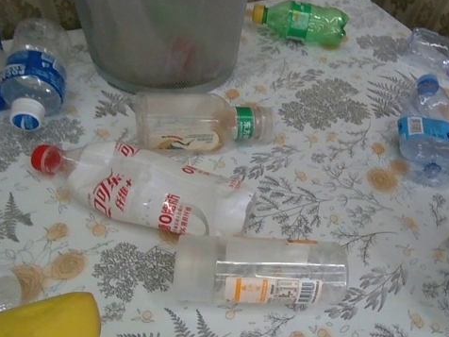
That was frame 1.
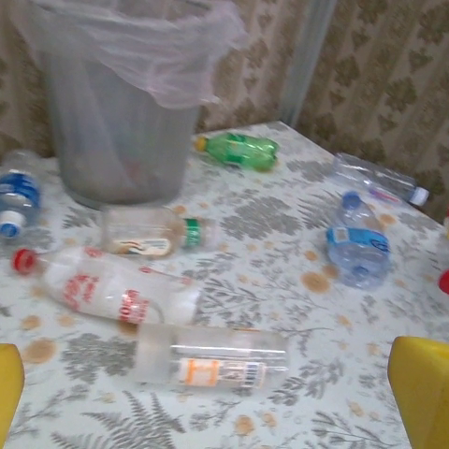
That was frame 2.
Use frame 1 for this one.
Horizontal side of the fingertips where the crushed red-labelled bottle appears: left
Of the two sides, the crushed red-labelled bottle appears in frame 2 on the left.
